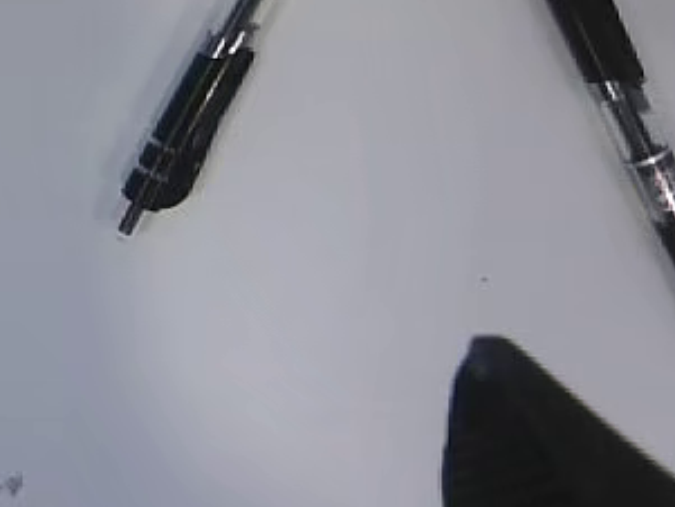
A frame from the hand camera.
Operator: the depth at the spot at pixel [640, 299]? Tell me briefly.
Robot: About 31.5 centimetres.
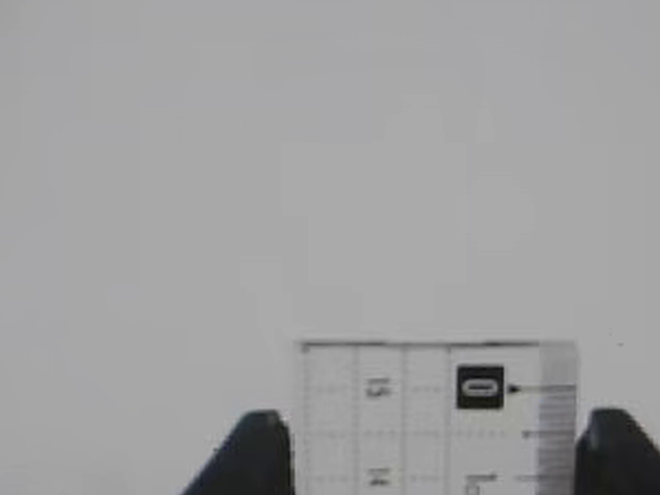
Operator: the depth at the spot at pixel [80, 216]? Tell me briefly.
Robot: About 62.7 centimetres.
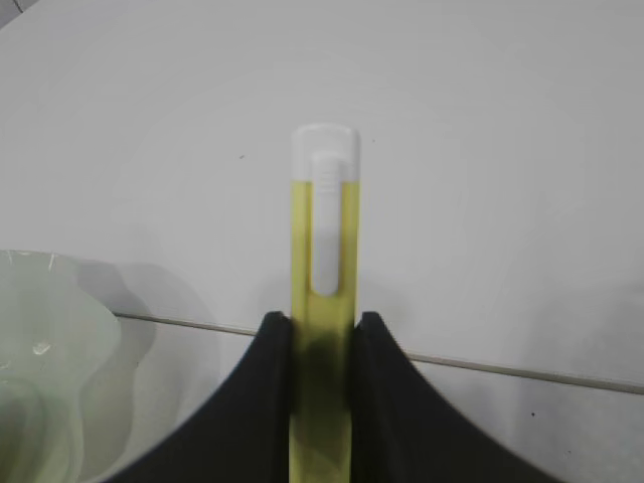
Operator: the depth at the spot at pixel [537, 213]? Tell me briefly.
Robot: About 34.1 centimetres.
